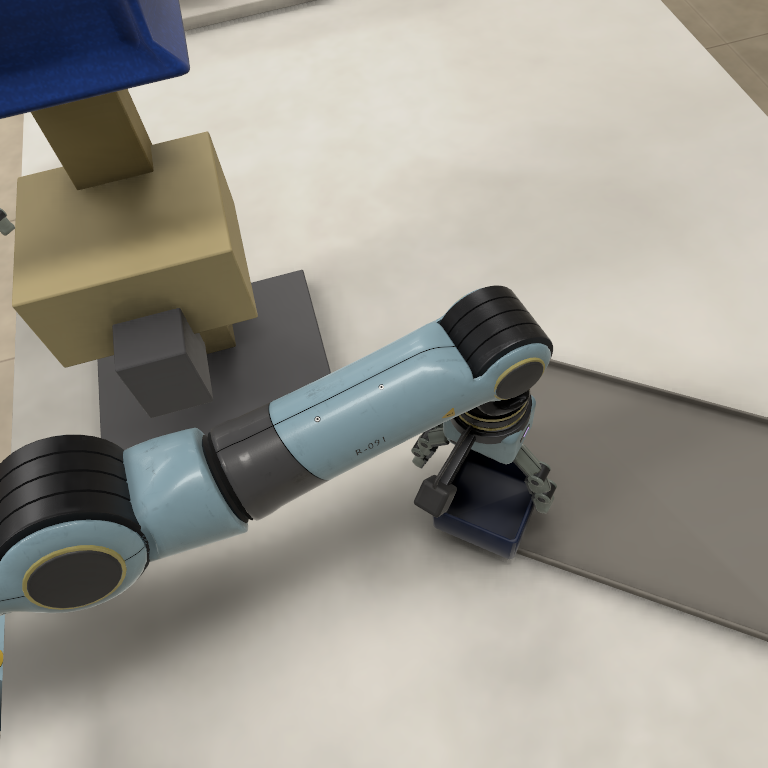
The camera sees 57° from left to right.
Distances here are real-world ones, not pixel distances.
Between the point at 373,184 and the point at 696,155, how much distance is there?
47.2 cm

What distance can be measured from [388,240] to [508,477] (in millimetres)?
399

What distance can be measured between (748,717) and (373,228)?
28.50 inches

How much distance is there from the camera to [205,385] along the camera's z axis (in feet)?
2.06

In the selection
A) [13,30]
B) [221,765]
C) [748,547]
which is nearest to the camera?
[13,30]

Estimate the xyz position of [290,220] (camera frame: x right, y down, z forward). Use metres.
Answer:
(-0.136, -0.238, 1.022)

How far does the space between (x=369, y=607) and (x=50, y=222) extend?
47.0 centimetres

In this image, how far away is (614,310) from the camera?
0.88m

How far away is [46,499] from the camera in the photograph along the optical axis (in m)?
0.42

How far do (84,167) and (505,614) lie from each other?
57.1cm

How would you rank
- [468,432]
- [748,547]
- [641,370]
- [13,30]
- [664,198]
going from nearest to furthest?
[13,30]
[468,432]
[748,547]
[641,370]
[664,198]

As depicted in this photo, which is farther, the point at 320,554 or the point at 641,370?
the point at 641,370

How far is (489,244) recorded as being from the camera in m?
0.96

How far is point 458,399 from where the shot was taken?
1.600 ft

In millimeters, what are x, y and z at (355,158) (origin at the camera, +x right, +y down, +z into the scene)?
(-44, -348, 1082)

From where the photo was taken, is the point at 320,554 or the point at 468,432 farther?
the point at 320,554

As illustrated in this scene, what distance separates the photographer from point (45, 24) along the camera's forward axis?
403 mm

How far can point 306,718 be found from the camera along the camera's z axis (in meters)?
0.66

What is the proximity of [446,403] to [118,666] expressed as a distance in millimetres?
465

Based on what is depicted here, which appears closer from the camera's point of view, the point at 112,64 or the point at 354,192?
the point at 112,64

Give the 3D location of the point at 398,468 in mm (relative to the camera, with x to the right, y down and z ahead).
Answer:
(16, 96, 793)

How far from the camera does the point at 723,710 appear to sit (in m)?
0.64

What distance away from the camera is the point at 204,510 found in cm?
45.5
